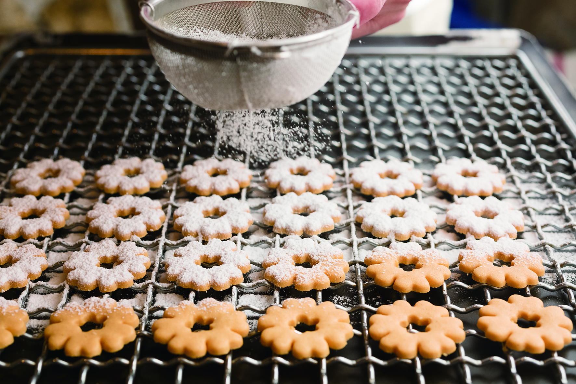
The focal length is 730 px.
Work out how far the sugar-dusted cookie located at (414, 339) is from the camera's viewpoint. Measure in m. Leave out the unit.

0.377

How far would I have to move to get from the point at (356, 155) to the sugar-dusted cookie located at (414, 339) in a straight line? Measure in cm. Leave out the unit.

19.9

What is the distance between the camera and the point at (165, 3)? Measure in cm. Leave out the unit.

44.2

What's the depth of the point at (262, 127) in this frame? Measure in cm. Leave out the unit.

50.3

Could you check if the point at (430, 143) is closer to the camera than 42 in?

Yes.

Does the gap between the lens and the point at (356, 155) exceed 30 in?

No.

